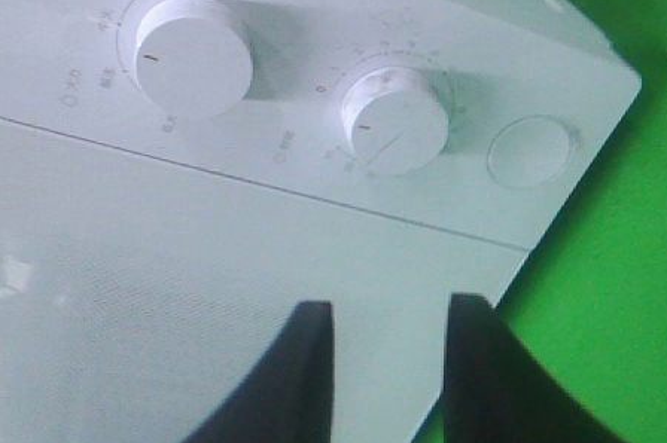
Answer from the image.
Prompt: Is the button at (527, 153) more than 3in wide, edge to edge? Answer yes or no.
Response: no

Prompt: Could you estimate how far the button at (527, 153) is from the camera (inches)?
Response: 11.5

